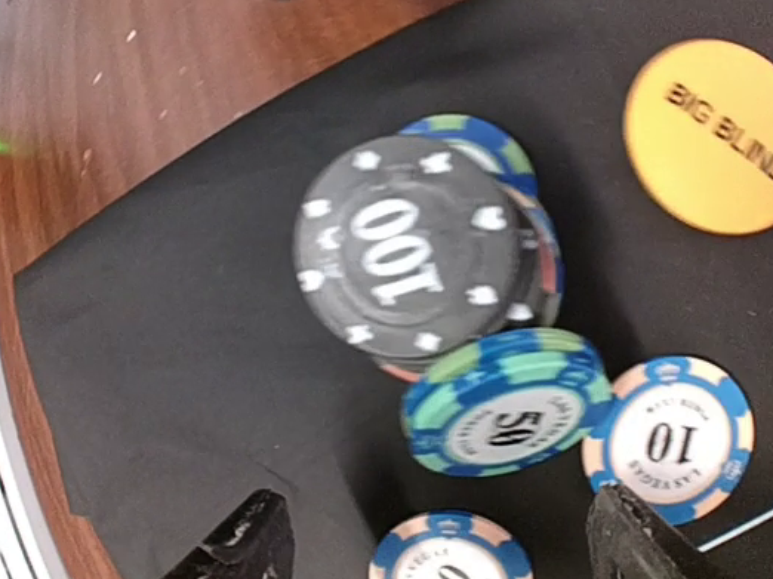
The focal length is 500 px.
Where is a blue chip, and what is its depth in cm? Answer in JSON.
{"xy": [516, 169], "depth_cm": 11.1}
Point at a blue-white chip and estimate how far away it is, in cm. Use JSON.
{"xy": [443, 559], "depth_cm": 10.4}
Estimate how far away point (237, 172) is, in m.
0.128
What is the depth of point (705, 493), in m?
0.092
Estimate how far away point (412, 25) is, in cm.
12.6
